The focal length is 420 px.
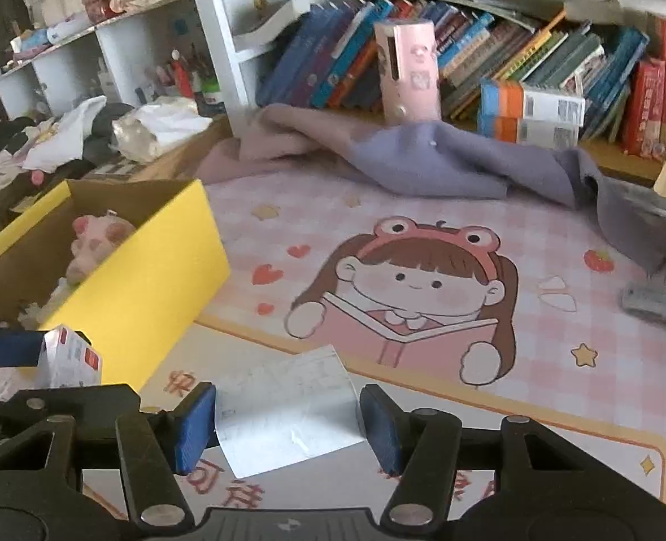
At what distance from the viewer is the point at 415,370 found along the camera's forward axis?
0.322m

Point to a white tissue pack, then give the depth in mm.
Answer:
(289,411), 121 mm

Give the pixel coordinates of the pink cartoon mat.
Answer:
(412,284)

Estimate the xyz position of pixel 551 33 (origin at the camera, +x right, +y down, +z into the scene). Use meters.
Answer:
(0.308, -0.327, 0.457)

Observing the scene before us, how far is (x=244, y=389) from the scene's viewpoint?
0.430 ft

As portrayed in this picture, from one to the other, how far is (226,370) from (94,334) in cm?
11.6

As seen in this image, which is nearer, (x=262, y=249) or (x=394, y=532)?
(x=394, y=532)

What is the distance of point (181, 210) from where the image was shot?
0.355 m

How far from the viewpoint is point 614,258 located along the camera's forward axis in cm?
38.9

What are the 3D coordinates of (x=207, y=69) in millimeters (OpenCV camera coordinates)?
(-272, -461, 850)

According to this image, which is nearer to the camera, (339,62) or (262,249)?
(262,249)

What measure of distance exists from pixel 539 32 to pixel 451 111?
0.187 metres

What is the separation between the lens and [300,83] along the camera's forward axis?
68.7 centimetres

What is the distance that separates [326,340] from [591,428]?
0.233 m

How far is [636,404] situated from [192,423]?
1.087 ft

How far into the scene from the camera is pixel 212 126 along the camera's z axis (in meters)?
0.721

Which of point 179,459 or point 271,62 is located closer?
point 179,459

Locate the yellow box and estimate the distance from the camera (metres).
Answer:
(152, 277), 0.333 metres

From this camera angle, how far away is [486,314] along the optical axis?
1.174ft

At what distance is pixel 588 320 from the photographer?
1.096ft
